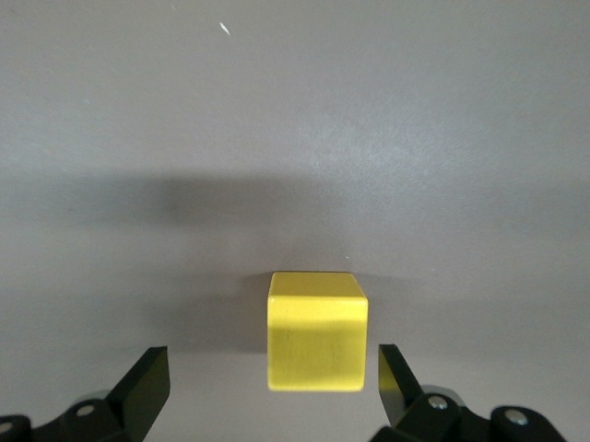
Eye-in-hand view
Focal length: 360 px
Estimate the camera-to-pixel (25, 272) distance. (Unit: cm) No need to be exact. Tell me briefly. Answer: 21 cm.
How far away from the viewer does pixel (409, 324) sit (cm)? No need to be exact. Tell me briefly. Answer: Around 22 cm.
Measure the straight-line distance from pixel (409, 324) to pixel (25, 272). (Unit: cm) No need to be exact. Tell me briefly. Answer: My estimate is 24 cm.
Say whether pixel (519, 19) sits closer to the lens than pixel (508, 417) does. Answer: No
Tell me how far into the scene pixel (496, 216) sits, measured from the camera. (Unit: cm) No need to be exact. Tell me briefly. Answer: It's 21 cm away.
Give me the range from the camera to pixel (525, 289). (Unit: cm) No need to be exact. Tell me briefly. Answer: Maybe 22 cm.
